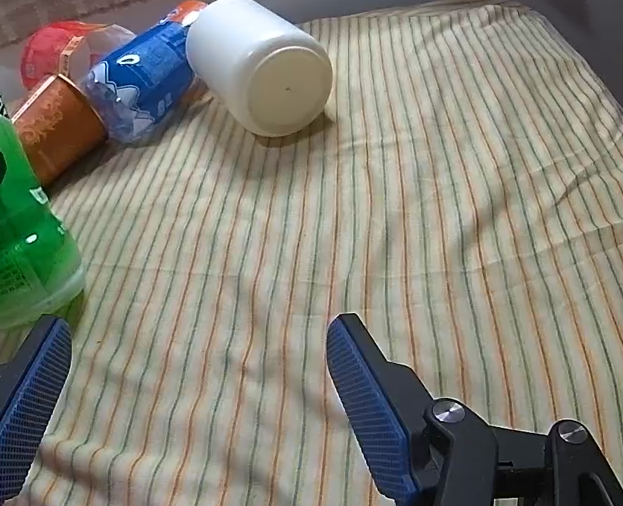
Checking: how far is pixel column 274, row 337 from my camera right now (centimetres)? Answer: About 19.3 cm from the camera.
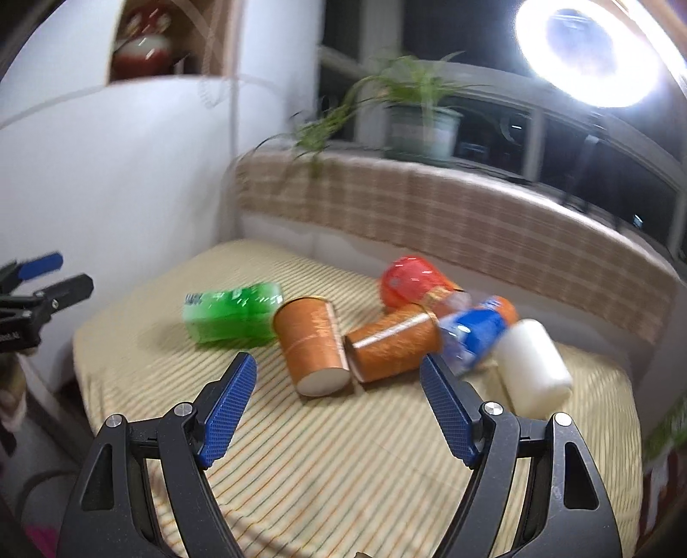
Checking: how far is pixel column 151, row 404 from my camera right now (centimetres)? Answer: About 20.2 cm from the camera.
